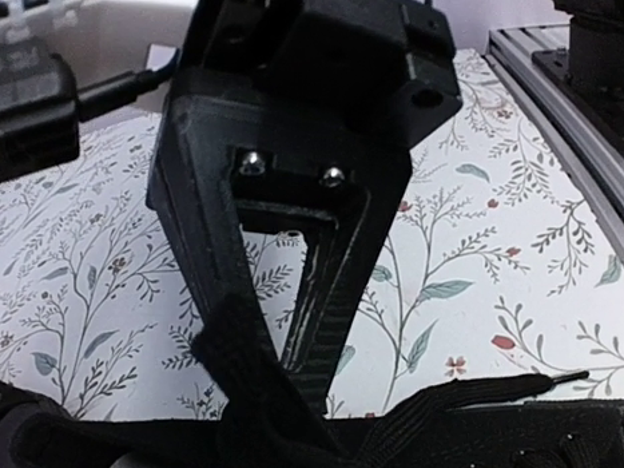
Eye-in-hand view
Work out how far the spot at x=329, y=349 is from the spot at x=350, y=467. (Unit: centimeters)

~3.5 cm

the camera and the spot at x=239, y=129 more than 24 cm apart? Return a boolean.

False

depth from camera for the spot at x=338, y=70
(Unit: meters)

~0.106 m

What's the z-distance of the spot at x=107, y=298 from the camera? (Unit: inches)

~11.3 in

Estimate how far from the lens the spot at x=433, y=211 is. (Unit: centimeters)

~27.2 cm

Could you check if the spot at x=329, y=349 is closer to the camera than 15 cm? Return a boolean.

True

